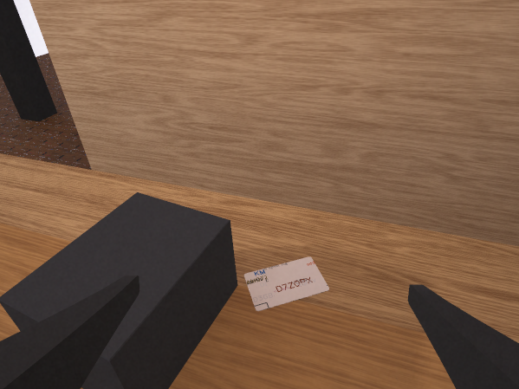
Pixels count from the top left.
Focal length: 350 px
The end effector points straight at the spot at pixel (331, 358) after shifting 0.05 meters right and 0.16 meters down.
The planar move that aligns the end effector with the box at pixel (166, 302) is 0.08 meters left and 0.08 meters down.
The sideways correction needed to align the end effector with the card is 0.01 meters right.
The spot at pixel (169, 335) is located 0.20 meters from the end effector's fingertips.
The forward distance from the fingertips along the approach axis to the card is 0.25 meters.
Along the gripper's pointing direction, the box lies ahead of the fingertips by 0.13 meters.
